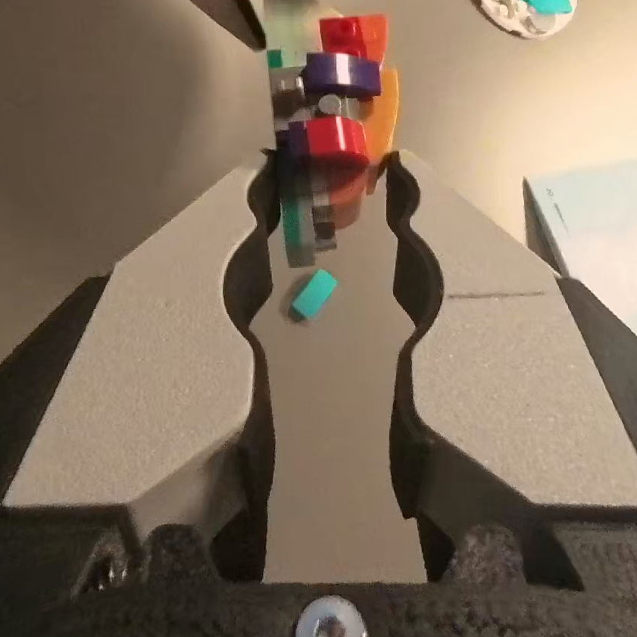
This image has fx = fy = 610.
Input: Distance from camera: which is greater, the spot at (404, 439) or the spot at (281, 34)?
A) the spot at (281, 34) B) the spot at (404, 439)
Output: A) the spot at (281, 34)
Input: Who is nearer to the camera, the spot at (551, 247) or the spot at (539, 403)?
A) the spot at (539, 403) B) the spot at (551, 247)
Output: A) the spot at (539, 403)
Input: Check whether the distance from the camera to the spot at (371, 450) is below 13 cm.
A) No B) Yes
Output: A) No
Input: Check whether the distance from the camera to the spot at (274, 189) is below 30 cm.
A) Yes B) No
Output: A) Yes
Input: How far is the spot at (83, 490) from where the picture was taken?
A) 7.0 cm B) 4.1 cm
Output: A) 7.0 cm
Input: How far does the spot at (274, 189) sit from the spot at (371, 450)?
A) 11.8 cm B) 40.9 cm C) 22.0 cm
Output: A) 11.8 cm
